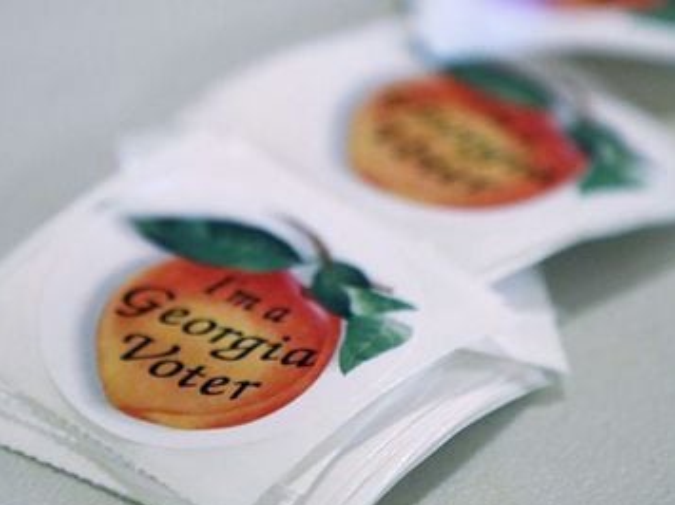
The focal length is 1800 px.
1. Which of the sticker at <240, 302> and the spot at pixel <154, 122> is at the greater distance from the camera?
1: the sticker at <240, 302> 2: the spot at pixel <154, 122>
2: the spot at pixel <154, 122>
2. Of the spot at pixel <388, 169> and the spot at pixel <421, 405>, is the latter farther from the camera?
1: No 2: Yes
1: No
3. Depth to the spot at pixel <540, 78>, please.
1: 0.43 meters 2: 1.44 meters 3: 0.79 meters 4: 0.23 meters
4: 0.23 meters
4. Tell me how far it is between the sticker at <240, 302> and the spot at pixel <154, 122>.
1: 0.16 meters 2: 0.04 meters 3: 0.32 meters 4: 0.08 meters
2: 0.04 meters
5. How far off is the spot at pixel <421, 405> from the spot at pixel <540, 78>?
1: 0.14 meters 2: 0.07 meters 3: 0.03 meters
2: 0.07 meters
